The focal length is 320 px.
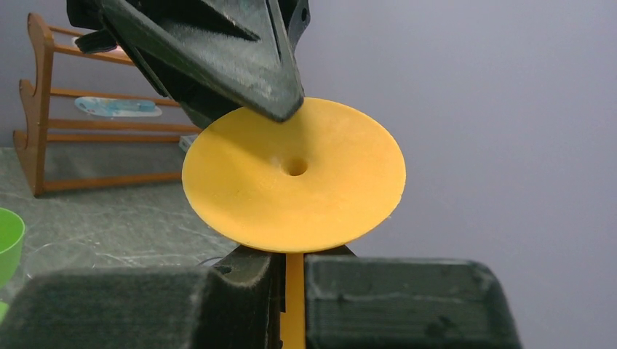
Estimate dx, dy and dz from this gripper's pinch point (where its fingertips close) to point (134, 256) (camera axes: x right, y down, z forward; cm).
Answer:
(-32.2, 13.3, 42.1)

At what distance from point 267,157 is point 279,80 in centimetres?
2.7

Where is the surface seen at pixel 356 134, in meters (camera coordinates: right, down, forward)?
(0.016, -0.014, 0.116)

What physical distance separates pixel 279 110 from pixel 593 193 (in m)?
0.61

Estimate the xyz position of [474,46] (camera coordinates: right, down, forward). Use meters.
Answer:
(0.309, -0.244, 0.602)

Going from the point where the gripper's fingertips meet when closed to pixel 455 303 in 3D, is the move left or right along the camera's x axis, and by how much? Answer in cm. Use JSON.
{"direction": "right", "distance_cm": 2.0}

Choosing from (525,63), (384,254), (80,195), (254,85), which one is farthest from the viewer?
(384,254)

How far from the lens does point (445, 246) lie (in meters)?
0.65

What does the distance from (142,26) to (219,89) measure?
0.110 ft

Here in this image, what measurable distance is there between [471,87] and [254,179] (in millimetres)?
623

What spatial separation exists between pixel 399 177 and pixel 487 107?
591 millimetres

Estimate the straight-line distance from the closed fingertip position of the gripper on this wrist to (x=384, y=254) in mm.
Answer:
648

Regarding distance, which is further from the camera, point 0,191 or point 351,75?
point 351,75

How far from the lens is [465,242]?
0.63 meters

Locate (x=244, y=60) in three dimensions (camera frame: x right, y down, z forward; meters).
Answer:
(-0.025, -0.039, 0.110)

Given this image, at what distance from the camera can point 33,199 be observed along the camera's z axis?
1.886ft

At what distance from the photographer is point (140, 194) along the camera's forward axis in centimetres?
70.8

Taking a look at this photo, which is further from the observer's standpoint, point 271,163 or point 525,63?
point 525,63

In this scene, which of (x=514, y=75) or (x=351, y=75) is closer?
(x=514, y=75)

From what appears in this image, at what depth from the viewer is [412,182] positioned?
2.286 ft

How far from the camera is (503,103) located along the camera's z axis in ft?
1.89

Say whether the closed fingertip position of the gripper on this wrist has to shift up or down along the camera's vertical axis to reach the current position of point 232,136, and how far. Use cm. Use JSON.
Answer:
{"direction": "up", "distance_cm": 3.2}

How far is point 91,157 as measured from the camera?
72.4cm

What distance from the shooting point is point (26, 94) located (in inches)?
21.88

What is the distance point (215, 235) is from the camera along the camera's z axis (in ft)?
2.31

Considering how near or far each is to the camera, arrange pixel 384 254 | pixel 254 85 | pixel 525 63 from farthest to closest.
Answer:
pixel 384 254 → pixel 525 63 → pixel 254 85

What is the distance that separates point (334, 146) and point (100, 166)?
0.78 meters
